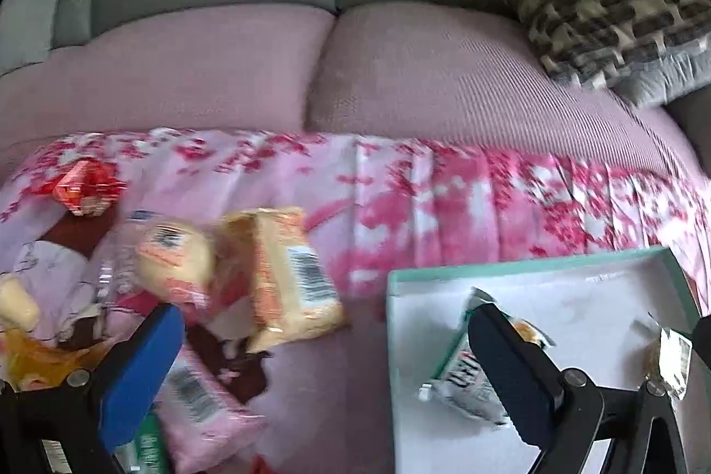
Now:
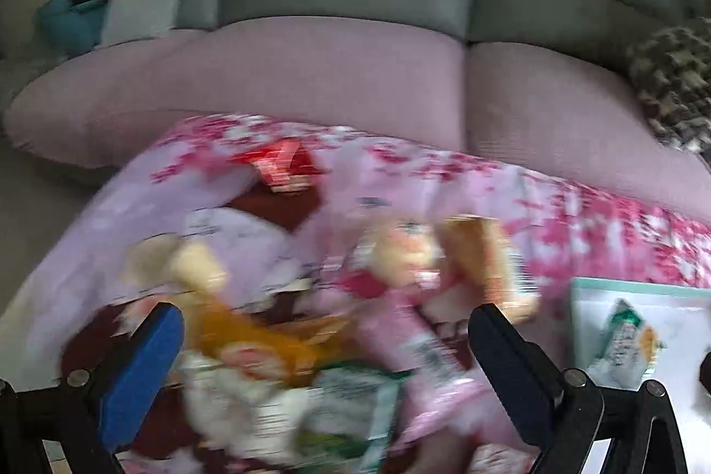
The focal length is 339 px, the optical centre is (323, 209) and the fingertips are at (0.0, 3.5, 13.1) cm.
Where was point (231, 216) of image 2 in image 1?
[44, 248]
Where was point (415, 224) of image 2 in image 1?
[175, 233]
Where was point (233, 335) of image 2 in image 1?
[25, 368]
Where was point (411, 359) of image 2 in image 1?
[162, 390]
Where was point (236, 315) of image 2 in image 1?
[44, 347]
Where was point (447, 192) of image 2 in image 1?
[250, 183]
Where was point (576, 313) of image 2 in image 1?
[391, 319]
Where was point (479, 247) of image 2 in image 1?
[252, 249]
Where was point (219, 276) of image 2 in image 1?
[30, 310]
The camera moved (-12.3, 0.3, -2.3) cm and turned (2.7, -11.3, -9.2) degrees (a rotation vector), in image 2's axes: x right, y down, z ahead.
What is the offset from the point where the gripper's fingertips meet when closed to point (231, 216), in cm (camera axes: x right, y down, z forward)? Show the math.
Match in image 1: (44, 248)
Lens distortion: too large to triangulate
Estimated depth ≈ 29.9 cm
Right of the camera ≈ -8.4 cm
Down from the camera ≈ 0.6 cm
Offset = (right, down, depth) - fingertips = (-8.4, 0.6, 29.9) - (0.0, 3.5, 13.1) = (-8.4, -2.9, 16.8) cm
Between the fingers? no
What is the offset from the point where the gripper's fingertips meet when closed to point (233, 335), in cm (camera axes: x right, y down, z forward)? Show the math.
Match in image 1: (25, 368)
Lens distortion: too large to triangulate
Estimated depth ≈ 19.2 cm
Right of the camera ≈ -5.5 cm
Down from the camera ≈ 7.7 cm
Offset = (right, down, depth) - fingertips = (-5.5, 7.7, 19.2) - (0.0, 3.5, 13.1) = (-5.5, 4.2, 6.1) cm
Between the fingers? no
